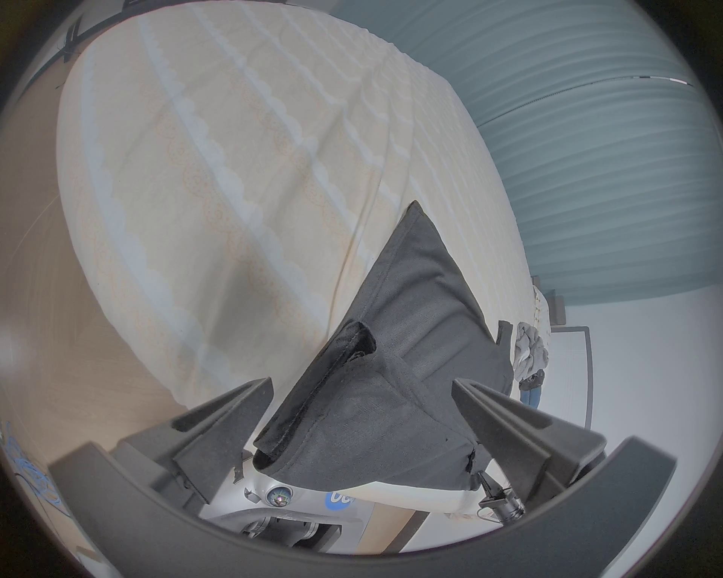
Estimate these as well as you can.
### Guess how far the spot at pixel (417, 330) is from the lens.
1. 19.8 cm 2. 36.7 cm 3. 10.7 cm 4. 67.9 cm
1

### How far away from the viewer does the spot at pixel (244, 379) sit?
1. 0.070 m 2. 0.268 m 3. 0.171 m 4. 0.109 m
4

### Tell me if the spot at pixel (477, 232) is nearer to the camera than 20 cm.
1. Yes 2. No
2

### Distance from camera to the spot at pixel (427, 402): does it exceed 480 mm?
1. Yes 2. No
2

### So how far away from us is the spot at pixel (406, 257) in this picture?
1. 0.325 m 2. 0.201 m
2

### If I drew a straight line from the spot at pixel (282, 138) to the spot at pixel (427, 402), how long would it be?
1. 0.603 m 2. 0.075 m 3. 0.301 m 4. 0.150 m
3

